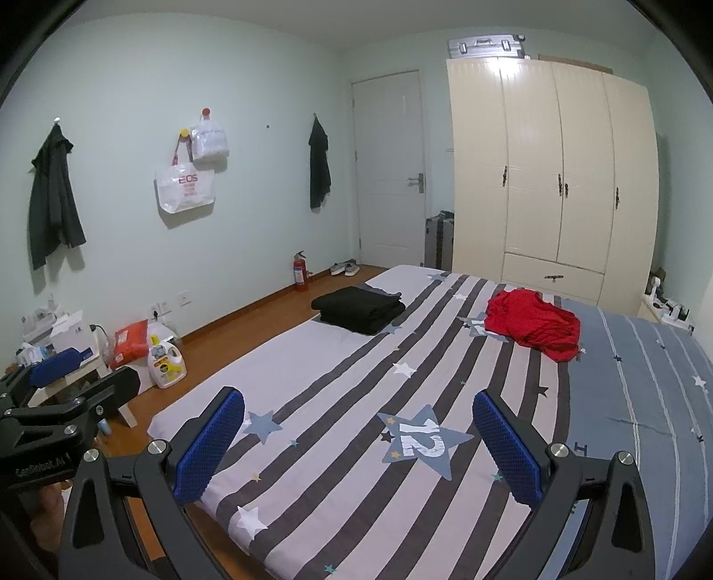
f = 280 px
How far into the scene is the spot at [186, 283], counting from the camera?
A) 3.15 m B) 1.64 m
B
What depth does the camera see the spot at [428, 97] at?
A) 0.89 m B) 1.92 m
B
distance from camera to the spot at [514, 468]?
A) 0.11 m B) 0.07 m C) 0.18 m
B
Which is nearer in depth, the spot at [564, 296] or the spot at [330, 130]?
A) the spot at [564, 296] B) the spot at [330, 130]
A
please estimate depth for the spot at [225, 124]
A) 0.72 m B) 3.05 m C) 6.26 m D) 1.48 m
D
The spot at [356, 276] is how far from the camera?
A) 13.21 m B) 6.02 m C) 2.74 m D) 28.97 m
C
